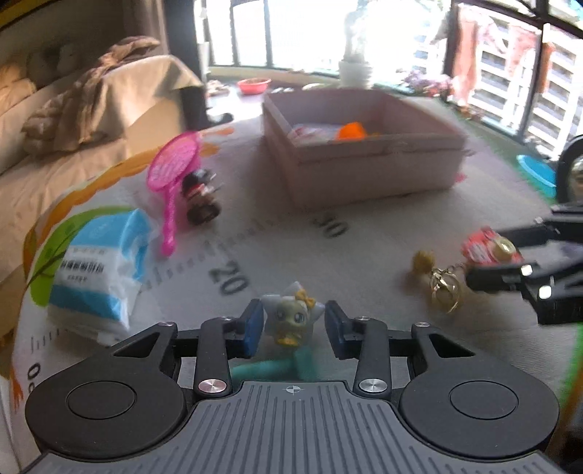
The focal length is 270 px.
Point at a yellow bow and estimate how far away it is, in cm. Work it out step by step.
Position in the image: (300, 295)
Endpoints: (297, 291), (313, 306)
Apparent size = √((313 − 297)² + (306 − 291)²) = 22 px
Real size ≈ 1.2 cm
Distance = focal length × real size / apparent size = 270 × 1.2 / 22 = 14.7 cm
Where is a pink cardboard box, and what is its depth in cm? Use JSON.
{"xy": [418, 152], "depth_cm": 23.3}
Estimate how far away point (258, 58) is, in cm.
279.6
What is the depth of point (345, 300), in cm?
18.3
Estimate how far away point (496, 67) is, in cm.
127.4
